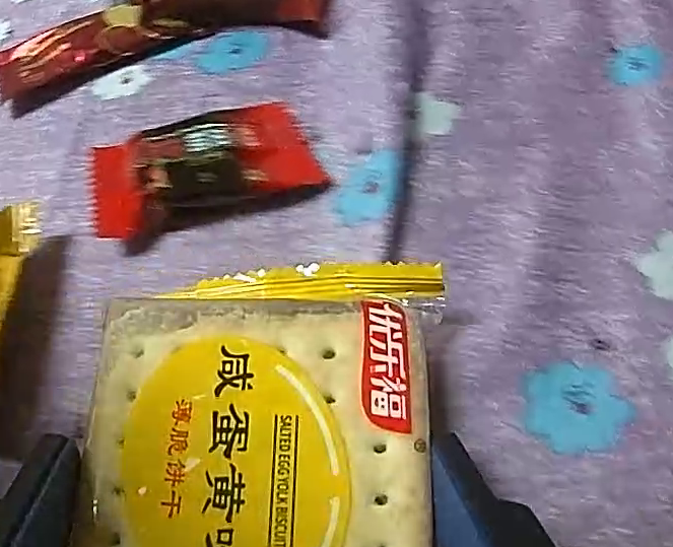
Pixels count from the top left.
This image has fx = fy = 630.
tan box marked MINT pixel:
No tan box marked MINT visible.
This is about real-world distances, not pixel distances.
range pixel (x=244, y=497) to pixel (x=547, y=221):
108 mm.
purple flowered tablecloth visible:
Yes.
